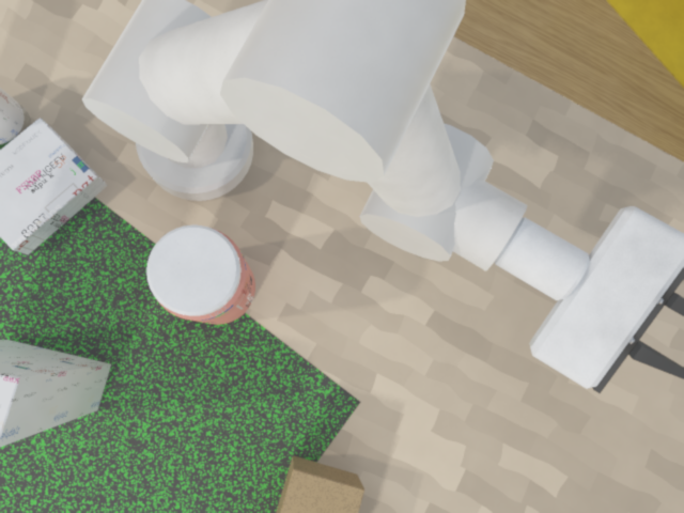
**I'd like the distance from the camera to the spot at pixel [238, 286]. [inches] Return JSON.**
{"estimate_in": 15.6}

**For the log: distance between the box at pixel [41, 186] and the spot at pixel [12, 169] (inches)? Return JSON.**
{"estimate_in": 1.1}

**What's the z-distance of the spot at pixel [12, 169] from the camera (inches)? Return JSON.**
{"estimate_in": 19.3}

**So how far away from us is the jar at pixel [201, 275] in this picture (inches)? Return JSON.**
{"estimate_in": 14.9}

**Not the pixel distance, the real one: how far is the spot at pixel [320, 465] from the jar at pixel [201, 275] (inches)? Return JSON.**
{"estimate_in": 8.5}

**What's the distance from my viewpoint to the box at pixel [41, 186] (inches)? Return JSON.**
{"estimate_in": 19.3}

**From where this photo was taken, how far away is the spot at pixel [320, 465] (inches)? Return JSON.**
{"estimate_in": 19.6}

